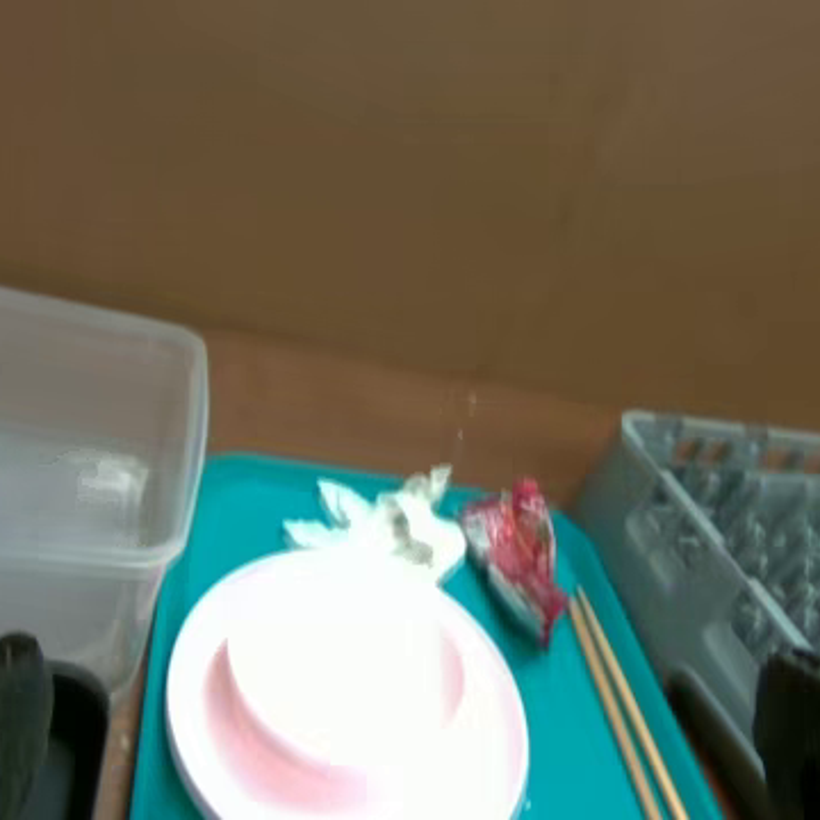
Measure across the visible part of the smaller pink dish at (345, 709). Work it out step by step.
Real size ≈ 18.4 cm
Opposite edges: (167, 685), (513, 685)
Size in pixels = 513 - 167 = 346 px
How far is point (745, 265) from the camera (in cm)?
71.7
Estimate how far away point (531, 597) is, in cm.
45.8
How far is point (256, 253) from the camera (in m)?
0.63
